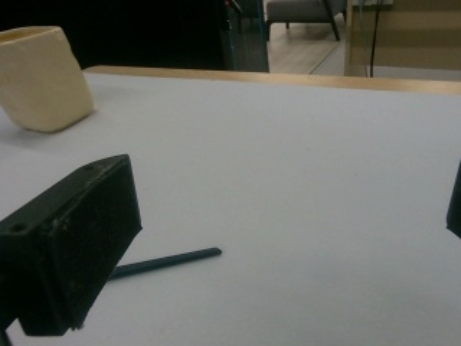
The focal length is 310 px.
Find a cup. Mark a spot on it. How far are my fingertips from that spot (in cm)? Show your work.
Where the fingertips would meet: pixel (295, 191), depth ~ 11.2 cm
Cup: pixel (22, 56), depth ~ 34.2 cm
Ahead = object depth - fingertip depth = 34.2 - 11.2 = 23.0 cm
Right of the fingertips ~ -28.2 cm
Down from the fingertips ~ -13.4 cm
Distance = sqrt(ahead**2 + right**2 + down**2) = sqrt(23.0**2 + (-28.2)**2 + (-13.4)**2) = 38.8 cm
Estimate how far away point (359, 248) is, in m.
0.20
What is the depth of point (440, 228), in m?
0.21
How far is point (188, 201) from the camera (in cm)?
26.4
